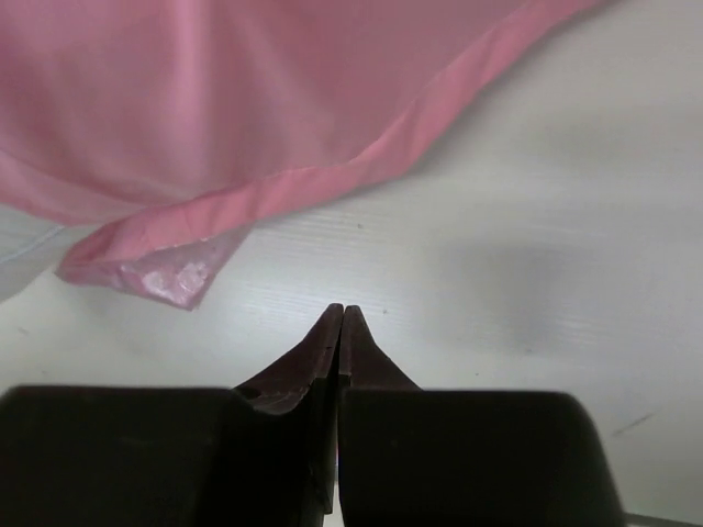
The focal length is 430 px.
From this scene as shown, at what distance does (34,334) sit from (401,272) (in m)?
0.315

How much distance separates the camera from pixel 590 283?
0.893ft

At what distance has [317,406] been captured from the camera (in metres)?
0.039

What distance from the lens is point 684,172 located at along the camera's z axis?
0.248 m

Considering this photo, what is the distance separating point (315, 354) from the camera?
9.8 cm

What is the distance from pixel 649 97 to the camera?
0.793ft

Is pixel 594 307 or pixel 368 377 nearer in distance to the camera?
pixel 368 377

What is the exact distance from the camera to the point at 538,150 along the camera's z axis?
258 mm

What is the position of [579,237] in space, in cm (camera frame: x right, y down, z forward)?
(13.5, -1.4, 26.6)

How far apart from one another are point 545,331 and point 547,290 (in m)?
0.028

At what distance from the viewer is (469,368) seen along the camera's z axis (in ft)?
0.984

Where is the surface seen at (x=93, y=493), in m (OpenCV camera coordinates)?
(-0.018, 0.016, 0.029)

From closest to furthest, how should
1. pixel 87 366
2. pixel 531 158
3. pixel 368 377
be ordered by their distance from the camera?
1. pixel 368 377
2. pixel 531 158
3. pixel 87 366

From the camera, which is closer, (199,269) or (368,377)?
(368,377)

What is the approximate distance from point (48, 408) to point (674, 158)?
30.5 centimetres

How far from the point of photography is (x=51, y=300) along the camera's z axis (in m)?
0.347

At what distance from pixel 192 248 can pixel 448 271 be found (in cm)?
18.2
